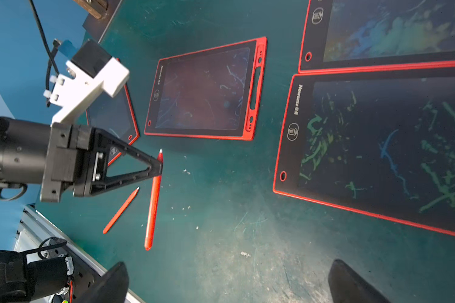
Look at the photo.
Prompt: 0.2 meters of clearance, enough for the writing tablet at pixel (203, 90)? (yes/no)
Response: yes

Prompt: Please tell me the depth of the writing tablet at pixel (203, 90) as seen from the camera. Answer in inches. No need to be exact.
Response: about 13 inches

